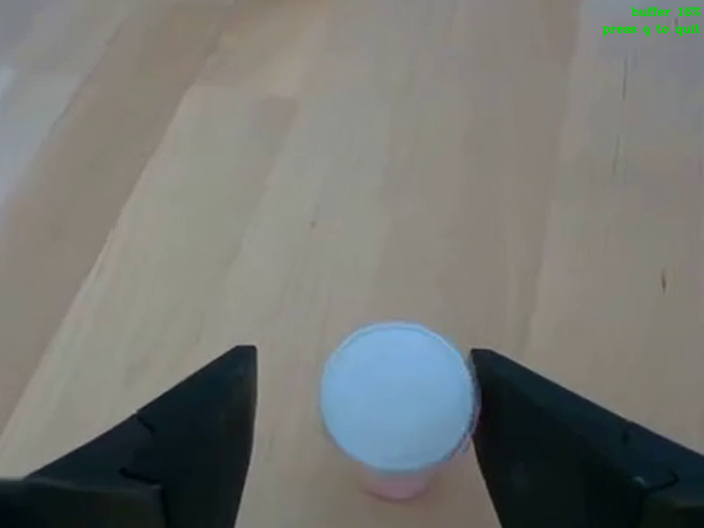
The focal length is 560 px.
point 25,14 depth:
256 mm
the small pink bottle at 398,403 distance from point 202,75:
178 mm
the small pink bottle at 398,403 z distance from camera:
96 mm
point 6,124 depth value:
222 mm
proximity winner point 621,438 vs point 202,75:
point 621,438
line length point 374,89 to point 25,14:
175 mm
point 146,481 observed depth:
56 mm
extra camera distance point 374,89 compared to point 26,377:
47 mm
